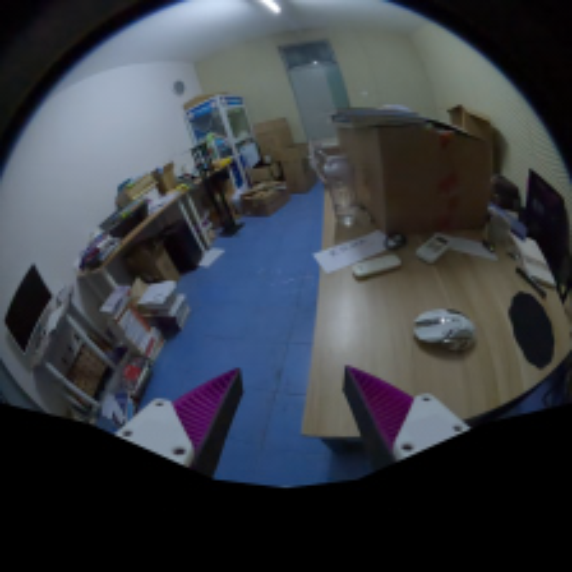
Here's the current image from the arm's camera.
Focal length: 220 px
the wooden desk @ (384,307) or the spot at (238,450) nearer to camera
wooden desk @ (384,307)

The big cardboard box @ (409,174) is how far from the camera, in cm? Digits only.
44.1

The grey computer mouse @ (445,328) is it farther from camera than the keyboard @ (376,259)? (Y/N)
N

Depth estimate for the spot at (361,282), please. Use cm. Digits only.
47.4

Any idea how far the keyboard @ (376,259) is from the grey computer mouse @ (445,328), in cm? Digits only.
24.6

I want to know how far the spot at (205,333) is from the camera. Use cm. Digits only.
146.4

